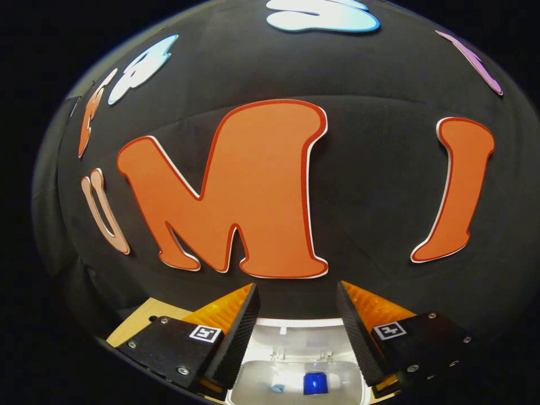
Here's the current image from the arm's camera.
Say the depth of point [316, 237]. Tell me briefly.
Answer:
Relative to the camera, point [316, 237] sits at a depth of 23.3 cm.
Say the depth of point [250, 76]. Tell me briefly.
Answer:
Relative to the camera, point [250, 76] sits at a depth of 16.4 cm.
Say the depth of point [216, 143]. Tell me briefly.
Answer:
Relative to the camera, point [216, 143] sits at a depth of 20.1 cm.
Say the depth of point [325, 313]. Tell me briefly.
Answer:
Relative to the camera, point [325, 313] sits at a depth of 34.0 cm.
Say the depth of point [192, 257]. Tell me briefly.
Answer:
Relative to the camera, point [192, 257] sits at a depth of 29.6 cm.
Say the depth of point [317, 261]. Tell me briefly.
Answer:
Relative to the camera, point [317, 261] sits at a depth of 24.5 cm.
